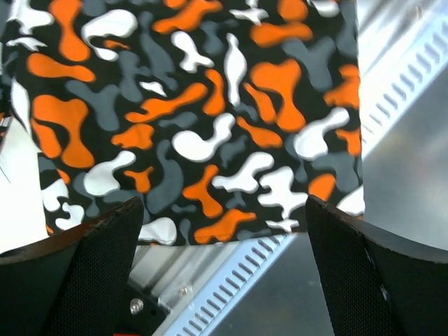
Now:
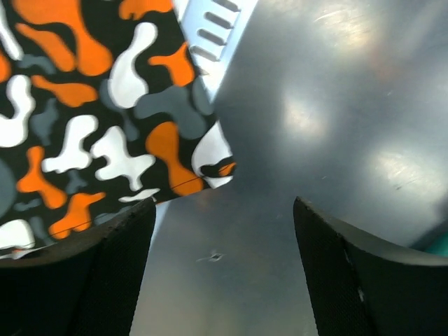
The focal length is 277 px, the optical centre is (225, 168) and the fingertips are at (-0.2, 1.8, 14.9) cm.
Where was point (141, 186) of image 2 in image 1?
[288, 216]
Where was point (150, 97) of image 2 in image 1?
[326, 155]
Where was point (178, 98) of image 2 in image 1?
[346, 162]
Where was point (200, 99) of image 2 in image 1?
[360, 166]
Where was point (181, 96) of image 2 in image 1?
[349, 161]
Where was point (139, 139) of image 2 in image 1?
[304, 181]
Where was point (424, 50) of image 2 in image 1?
out of view
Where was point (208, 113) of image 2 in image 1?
[360, 178]
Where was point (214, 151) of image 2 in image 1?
[356, 204]
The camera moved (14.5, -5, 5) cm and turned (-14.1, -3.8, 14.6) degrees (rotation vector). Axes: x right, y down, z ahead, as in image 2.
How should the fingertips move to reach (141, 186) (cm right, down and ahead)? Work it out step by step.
Same point in image 1: (288, 216)
Lens distortion: small
Corrected for the turn = (288, 216) rotated by (14.1, 3.8, -14.6) degrees = (309, 128)
Parallax in x = 309 - 141 = 168 px
Pixels from centre = 309 - 225 = 84 px
Depth = (focal length * move right - pixels from centre * move ahead) / parallax = (277 * 14.5 - 84 * 5) / 168 = (4016.5 - 420) / 168 = 3596.5 / 168 = 21.4 cm
Right of the camera = (x - centre x) * depth / focal length = (141 - 225) * 21.4 / 277 = -6.5 cm
Down from the camera = (y - centre y) * depth / focal length = (186 - 168) * 21.4 / 277 = 1.4 cm
From the fingertips = (right, down, depth) - fingertips = (-6.5, 1.4, 21.4) - (-0.2, 1.8, 14.9) = (-6.3, -0.4, 6.5) cm
Would the fingertips close on that exact spot? no
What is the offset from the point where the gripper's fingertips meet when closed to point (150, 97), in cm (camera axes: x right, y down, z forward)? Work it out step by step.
Same point in image 1: (326, 155)
Lens distortion: small
Corrected for the turn = (326, 155) rotated by (14.1, 3.8, -14.6) degrees = (337, 53)
Parallax in x = 337 - 150 = 187 px
Pixels from centre = 337 - 225 = 112 px
Depth = (focal length * move right - pixels from centre * move ahead) / parallax = (277 * 14.5 - 112 * 5) / 187 = (4016.5 - 560) / 187 = 3456.5 / 187 = 18.5 cm
Right of the camera = (x - centre x) * depth / focal length = (150 - 225) * 18.5 / 277 = -5.0 cm
Down from the camera = (y - centre y) * depth / focal length = (97 - 168) * 18.5 / 277 = -4.7 cm
From the fingertips = (right, down, depth) - fingertips = (-5.0, -4.7, 18.5) - (-0.2, 1.8, 14.9) = (-4.8, -6.5, 3.6) cm
Would the fingertips close on that exact spot? no
